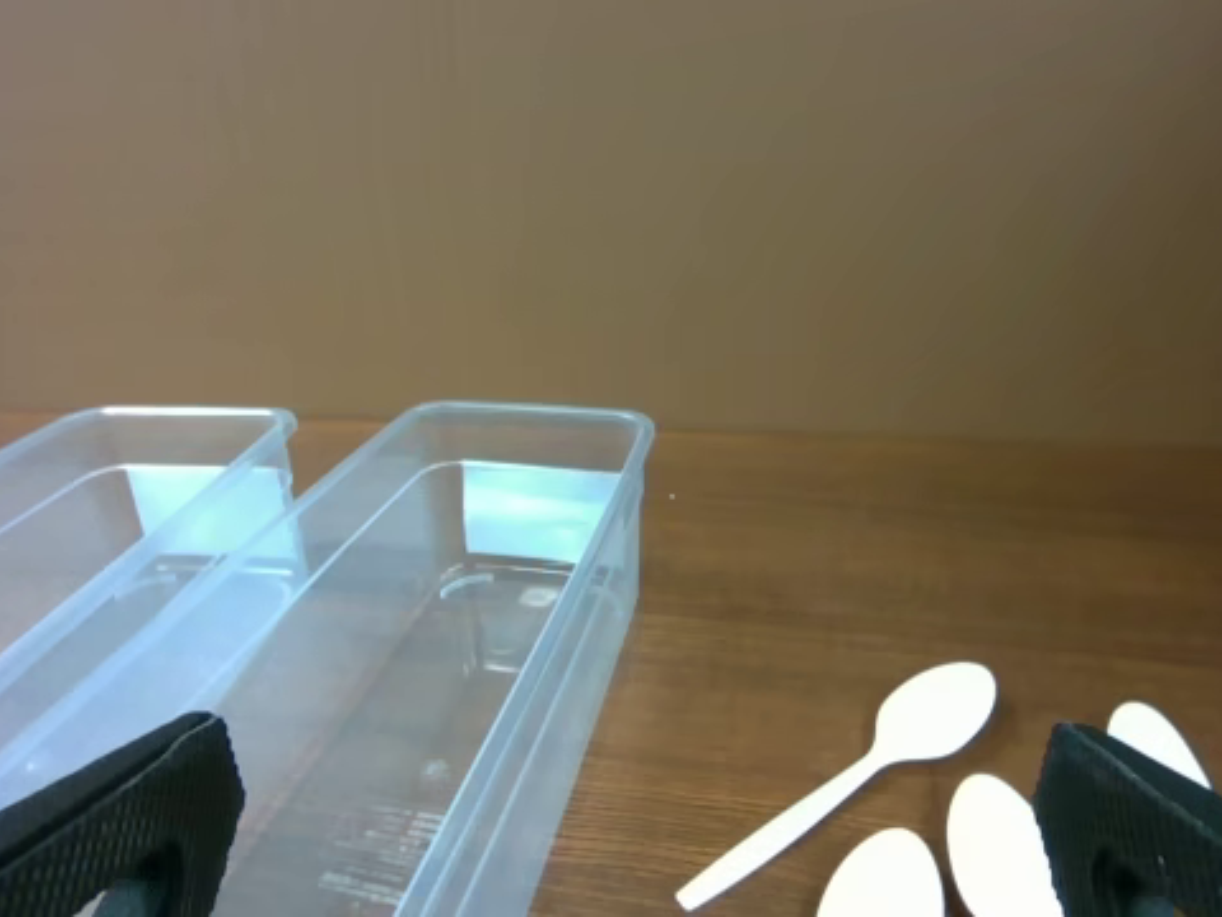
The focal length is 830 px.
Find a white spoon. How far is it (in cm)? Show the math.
Position in the image: (884, 880)
Endpoints: (836, 872), (938, 872)
Apparent size = 938 - 836 = 102 px
Real size ≈ 3.5 cm
Distance from the camera = focal length · real size / apparent size = 830 · 3.5 / 102 = 28.5 cm
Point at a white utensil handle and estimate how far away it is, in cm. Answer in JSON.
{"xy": [787, 826], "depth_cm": 30.7}
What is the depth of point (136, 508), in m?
0.456
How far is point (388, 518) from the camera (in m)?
0.405
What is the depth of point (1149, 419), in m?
0.574
